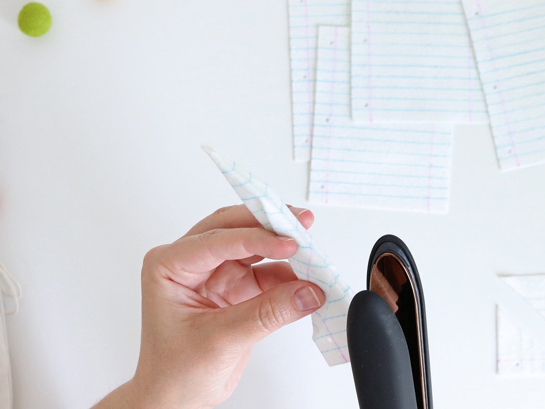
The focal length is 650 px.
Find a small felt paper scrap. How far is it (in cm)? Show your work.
Location: (300, 260)
Edges: (206, 146), (349, 359)
Size in the image = sqrt((349 - 206)^2 + (359 - 146)^2) = 257 px
True size: about 12.8 cm
Depth = focal length * true size / size in the image = 650 * 12.8 / 257 = 32.4 cm
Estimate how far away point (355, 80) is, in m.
0.48
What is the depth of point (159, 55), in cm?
48.5
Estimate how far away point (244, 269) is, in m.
0.39
